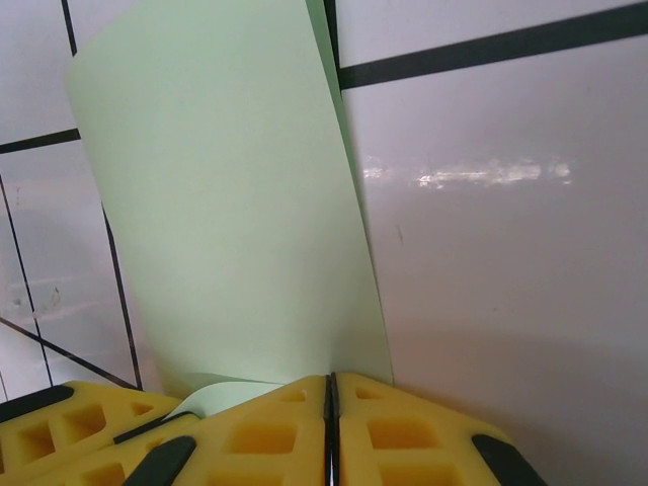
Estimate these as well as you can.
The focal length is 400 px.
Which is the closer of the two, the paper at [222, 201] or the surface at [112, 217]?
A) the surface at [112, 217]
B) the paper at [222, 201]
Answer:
B) the paper at [222, 201]
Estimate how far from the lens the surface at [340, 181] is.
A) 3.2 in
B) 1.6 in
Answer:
A) 3.2 in
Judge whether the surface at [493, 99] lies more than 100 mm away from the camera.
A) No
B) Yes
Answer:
A) No
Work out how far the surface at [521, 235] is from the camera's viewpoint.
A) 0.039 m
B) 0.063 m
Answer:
B) 0.063 m
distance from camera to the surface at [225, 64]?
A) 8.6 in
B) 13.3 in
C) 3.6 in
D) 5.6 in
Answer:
C) 3.6 in
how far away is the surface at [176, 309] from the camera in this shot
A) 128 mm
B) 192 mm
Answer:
A) 128 mm
